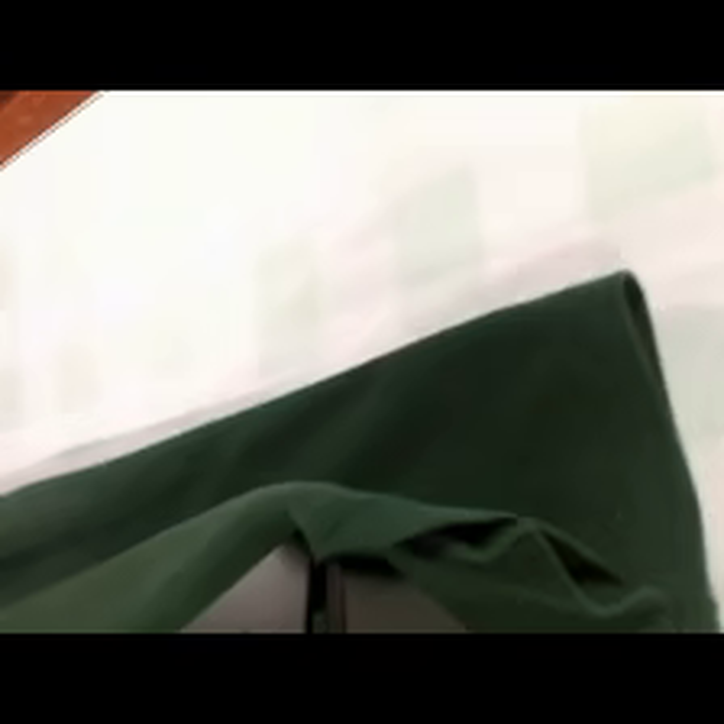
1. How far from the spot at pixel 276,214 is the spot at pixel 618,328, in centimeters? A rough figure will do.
16 centimeters
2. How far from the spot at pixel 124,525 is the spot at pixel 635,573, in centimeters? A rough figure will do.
23 centimeters
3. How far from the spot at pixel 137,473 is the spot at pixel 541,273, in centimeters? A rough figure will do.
20 centimeters
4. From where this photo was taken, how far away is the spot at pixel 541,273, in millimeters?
258 millimeters
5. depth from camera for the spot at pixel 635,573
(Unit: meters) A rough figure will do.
0.23 meters
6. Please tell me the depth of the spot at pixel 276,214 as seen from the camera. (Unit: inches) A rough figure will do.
13 inches
